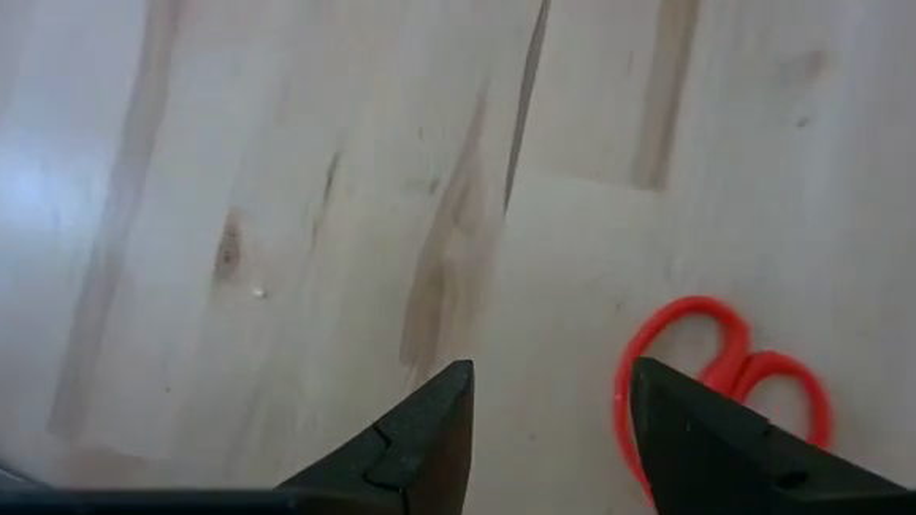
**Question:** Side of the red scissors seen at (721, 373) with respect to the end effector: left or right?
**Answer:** Right.

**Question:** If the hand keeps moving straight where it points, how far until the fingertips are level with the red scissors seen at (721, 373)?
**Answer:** 2.5 cm.

